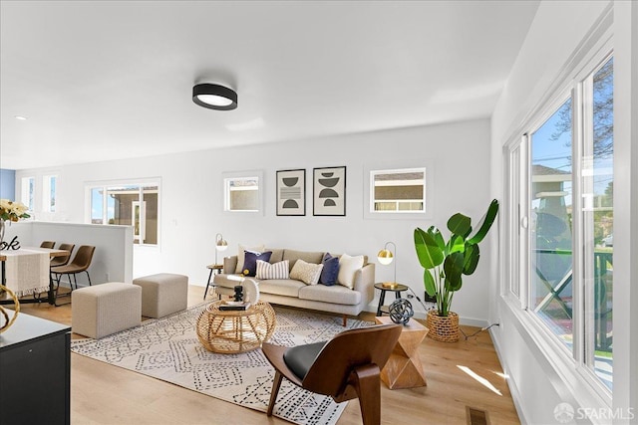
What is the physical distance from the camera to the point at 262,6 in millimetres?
1780

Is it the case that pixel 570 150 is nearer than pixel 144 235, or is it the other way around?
pixel 570 150

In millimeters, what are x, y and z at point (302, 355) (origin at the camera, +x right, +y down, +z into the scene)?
(-106, 922, 2039)

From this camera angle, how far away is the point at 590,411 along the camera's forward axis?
1.13 meters

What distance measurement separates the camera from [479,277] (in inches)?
154

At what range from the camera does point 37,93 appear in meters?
3.08

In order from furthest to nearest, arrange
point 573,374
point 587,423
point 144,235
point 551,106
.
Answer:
point 144,235
point 551,106
point 573,374
point 587,423

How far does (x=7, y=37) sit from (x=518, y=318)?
3958 millimetres

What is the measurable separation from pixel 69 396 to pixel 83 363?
71.7 inches

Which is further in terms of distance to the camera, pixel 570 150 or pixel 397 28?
pixel 397 28

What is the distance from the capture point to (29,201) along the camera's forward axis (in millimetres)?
8273

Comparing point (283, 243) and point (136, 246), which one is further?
point (136, 246)

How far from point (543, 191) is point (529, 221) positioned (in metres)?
0.41

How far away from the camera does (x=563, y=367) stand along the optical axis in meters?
1.44

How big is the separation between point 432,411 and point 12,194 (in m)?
11.0

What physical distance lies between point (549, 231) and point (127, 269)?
16.6 ft

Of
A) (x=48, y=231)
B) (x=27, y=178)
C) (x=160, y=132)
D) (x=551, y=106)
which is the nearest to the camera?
(x=551, y=106)

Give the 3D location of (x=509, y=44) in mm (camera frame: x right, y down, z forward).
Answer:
(1311, -1157, 2180)

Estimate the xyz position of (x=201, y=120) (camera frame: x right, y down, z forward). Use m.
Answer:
(-1.50, -1.17, 4.06)

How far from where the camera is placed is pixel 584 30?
120cm

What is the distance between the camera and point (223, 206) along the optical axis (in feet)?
18.7

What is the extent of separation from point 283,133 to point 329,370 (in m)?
3.61

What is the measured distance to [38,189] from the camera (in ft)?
26.3
